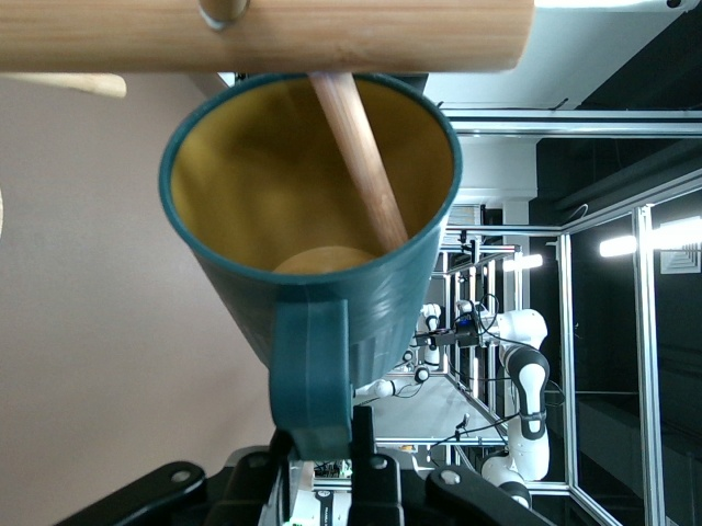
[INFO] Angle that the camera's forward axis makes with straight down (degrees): 87°
